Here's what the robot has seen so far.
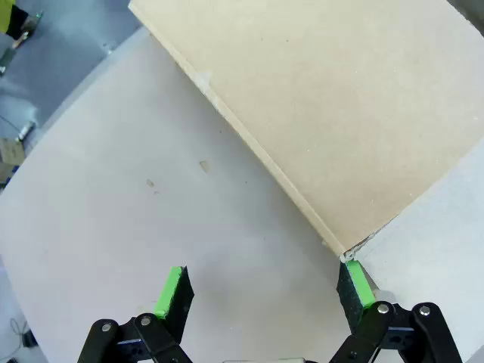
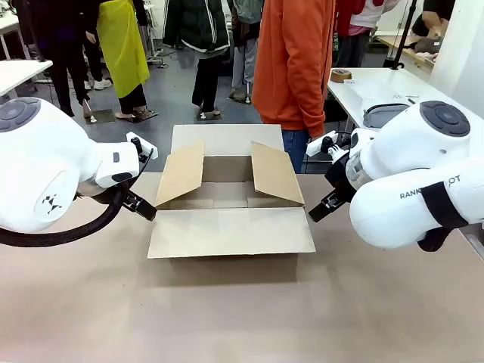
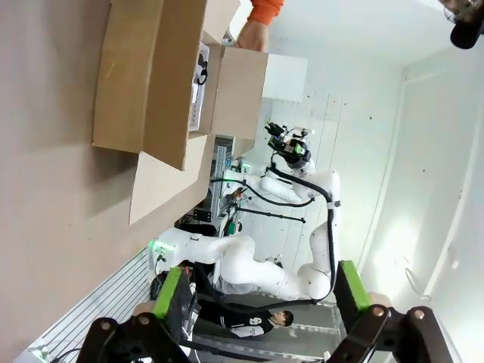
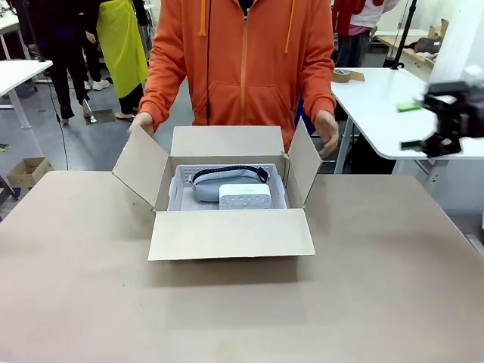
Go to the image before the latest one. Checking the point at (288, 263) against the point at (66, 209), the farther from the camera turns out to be the point at (288, 263).
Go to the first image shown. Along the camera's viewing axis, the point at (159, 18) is 16 centimetres out.
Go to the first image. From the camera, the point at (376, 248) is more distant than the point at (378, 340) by 14 centimetres.
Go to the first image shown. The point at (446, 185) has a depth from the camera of 21 centimetres.
